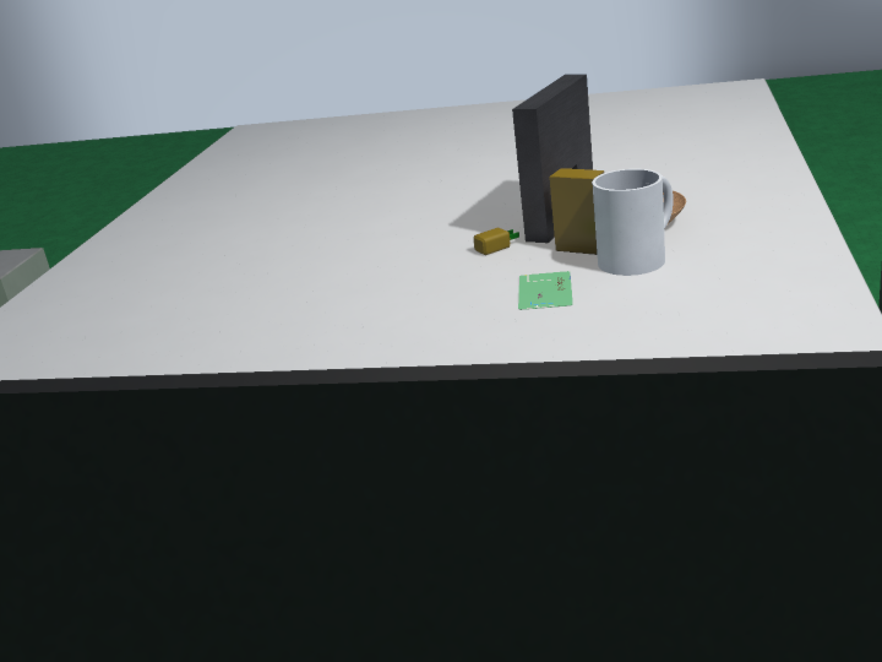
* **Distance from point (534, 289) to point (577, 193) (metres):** 0.12
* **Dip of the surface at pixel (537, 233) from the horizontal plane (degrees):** 90
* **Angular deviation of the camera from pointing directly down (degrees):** 65
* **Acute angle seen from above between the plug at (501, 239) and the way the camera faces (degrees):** 63
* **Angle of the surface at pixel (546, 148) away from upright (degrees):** 0
